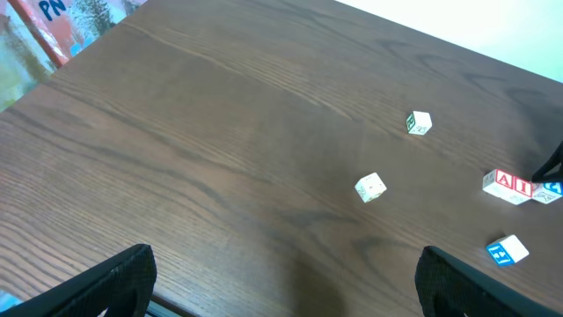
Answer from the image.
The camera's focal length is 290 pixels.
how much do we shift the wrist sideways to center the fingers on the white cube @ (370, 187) 12.9 cm right.
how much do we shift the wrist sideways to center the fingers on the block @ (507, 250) 31.3 cm right.
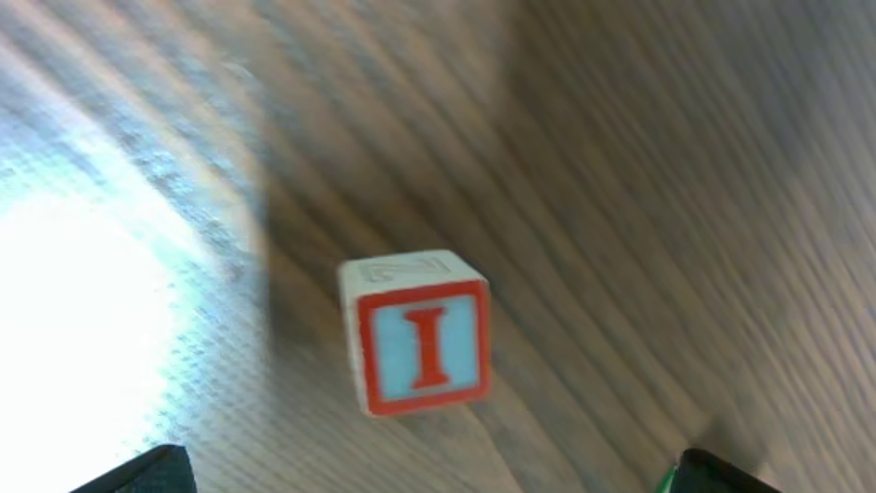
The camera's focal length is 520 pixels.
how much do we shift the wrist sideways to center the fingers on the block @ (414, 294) 0.2 cm left.
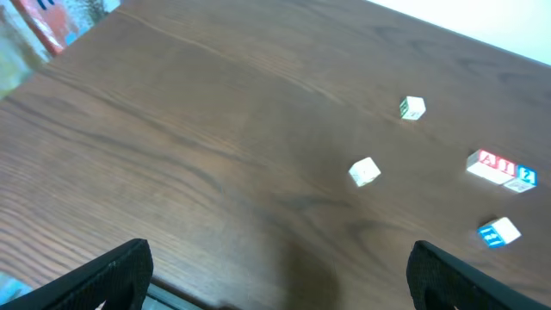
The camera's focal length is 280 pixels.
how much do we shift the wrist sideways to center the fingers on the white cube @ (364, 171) 13.1 cm right.
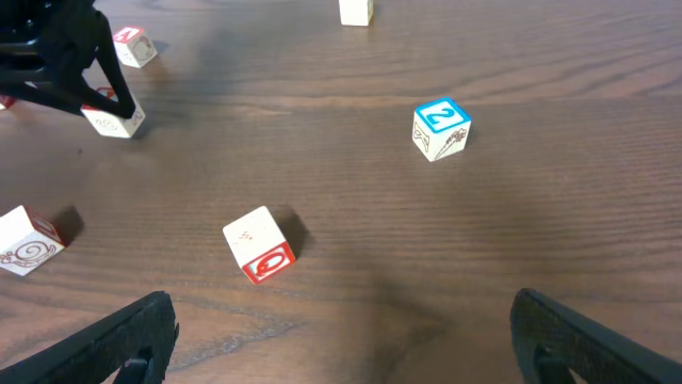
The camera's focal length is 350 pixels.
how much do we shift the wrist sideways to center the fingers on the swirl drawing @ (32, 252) 20.8 cm left.
